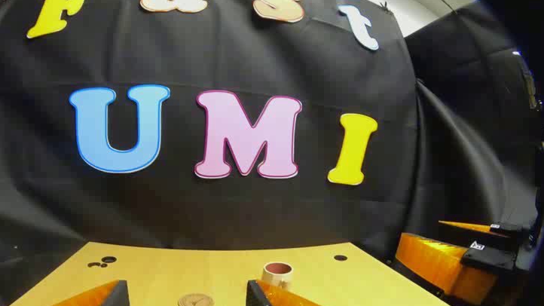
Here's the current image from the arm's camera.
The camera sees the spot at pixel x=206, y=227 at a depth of 80.5cm.
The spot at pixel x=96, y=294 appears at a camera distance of 8.7cm.
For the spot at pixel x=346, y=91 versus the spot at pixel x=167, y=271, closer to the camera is the spot at pixel x=167, y=271.
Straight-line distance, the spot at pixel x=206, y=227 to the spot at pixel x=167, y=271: 24.3cm.
